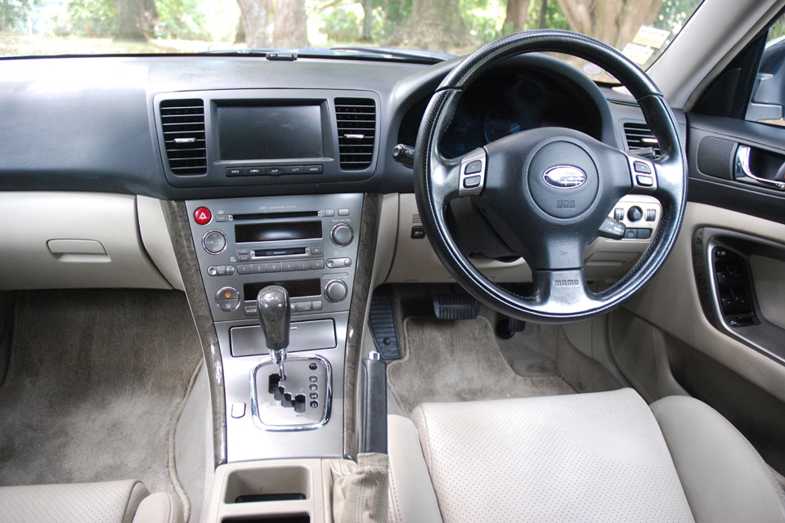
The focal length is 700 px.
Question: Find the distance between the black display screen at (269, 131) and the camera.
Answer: The z-distance from the camera to the black display screen at (269, 131) is 106 cm.

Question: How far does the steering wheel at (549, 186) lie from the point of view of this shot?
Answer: Relative to the camera, the steering wheel at (549, 186) sits at a depth of 87 cm.

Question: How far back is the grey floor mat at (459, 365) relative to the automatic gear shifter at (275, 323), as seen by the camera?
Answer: Along the depth axis, the grey floor mat at (459, 365) lies beyond the automatic gear shifter at (275, 323) by 57 cm.

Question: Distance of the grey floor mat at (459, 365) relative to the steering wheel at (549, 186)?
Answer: The actual distance between the steering wheel at (549, 186) and the grey floor mat at (459, 365) is close to 73 cm.

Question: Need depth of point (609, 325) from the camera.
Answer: From the lens, point (609, 325) is about 148 cm away.

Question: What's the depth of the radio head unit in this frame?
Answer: Along the camera's viewing axis, the radio head unit is 112 cm out.

